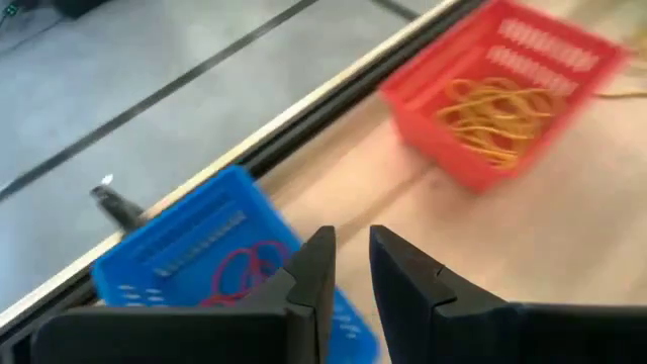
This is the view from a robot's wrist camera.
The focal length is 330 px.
### how far is the blue basket at pixel x=202, y=257 off the gripper centerline, left or right?
10.7 cm left

### Work out how far the blue basket at pixel x=202, y=257 is from the camera's viewpoint.
25.6 cm

